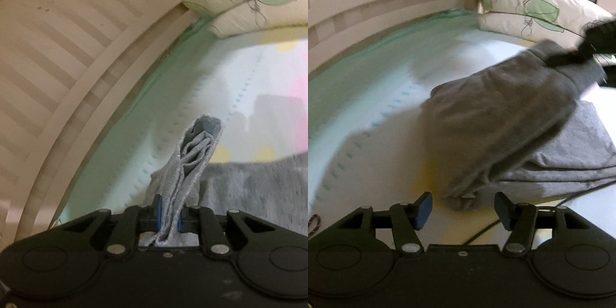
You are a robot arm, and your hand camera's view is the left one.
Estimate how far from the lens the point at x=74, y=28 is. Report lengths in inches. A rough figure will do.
~24 inches.

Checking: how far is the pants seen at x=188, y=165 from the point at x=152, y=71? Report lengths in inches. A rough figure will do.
~31 inches.

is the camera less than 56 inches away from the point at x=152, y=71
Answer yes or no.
Yes.

